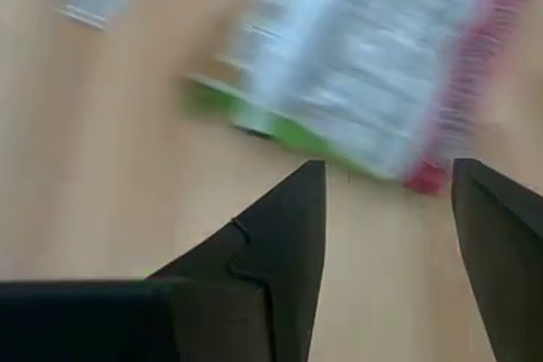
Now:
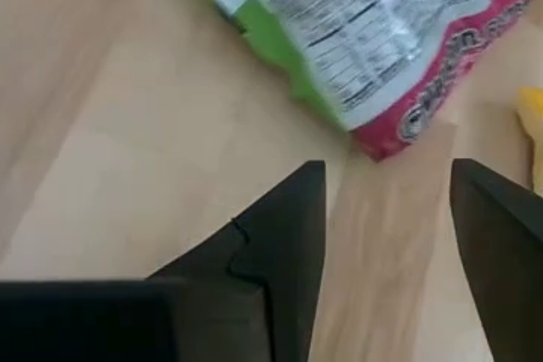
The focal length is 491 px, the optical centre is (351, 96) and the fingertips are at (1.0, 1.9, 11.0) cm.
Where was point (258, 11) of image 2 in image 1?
[277, 119]
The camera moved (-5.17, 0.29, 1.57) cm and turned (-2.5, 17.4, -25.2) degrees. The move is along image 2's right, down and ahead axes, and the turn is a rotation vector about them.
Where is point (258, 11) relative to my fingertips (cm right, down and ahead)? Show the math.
In image 1: (277, 119)
Lens distortion: small
Corrected for the turn = (277, 119) rotated by (2.5, -17.4, 25.2) degrees = (119, 28)
Disparity in x = 119 - 258 = -139 px
Pixels from centre = 119 - 351 = -232 px
Depth = (focal length × move right - pixels from centre × move ahead) / disparity = (491 × (-5.17) - (-232) × 1.57) / (-139) = (-2538.47 - (-364.24)) / (-139) = -2174.23 / (-139) = 15.6 cm
Right of the camera = (x - centre x) × depth / focal length = (258 - 351) × 15.6 / 491 = -3.0 cm
Down from the camera = (y - centre y) × depth / focal length = (11 - 96) × 15.6 / 491 = -2.7 cm
From the fingertips = (right, down, depth) - fingertips = (-3.0, -2.7, 15.6) - (1.0, 1.9, 11.0) = (-4.0, -4.6, 4.6) cm
Would closing now pinch that exact spot? no
